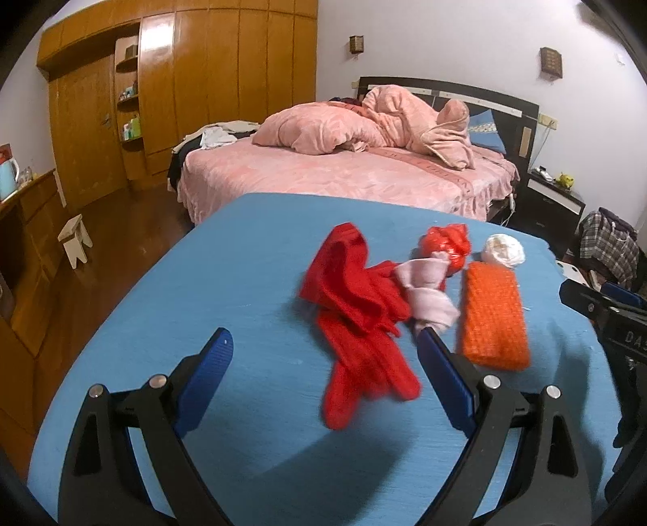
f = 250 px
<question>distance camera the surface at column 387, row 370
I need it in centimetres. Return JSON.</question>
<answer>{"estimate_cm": 14.6}</answer>
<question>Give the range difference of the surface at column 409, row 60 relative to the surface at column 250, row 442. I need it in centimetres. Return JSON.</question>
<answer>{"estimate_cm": 162.8}</answer>
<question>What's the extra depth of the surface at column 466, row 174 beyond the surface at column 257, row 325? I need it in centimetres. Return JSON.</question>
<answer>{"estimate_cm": 67.0}</answer>
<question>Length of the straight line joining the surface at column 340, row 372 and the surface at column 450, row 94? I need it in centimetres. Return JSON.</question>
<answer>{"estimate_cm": 242.7}</answer>
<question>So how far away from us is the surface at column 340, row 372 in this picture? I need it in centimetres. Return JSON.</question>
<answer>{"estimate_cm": 15.4}</answer>
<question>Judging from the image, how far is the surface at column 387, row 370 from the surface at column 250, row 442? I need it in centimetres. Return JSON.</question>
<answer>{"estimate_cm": 9.8}</answer>
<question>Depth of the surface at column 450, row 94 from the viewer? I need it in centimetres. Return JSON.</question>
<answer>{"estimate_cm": 161.0}</answer>
